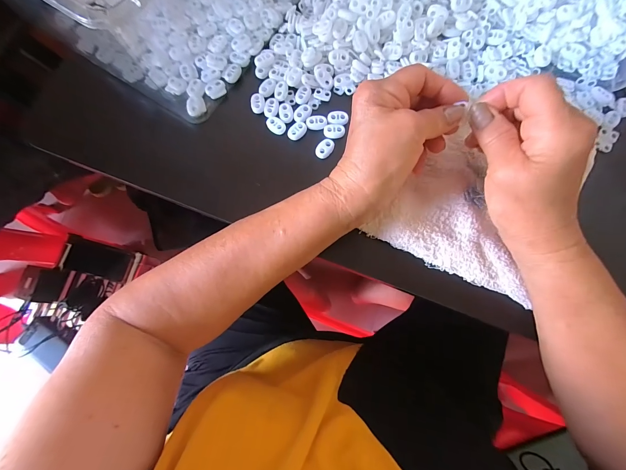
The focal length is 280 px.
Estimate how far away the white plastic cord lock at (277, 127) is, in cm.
30.4
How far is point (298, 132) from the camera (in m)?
0.301
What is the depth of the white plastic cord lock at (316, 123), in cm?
30.4
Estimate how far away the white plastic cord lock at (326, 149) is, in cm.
29.9
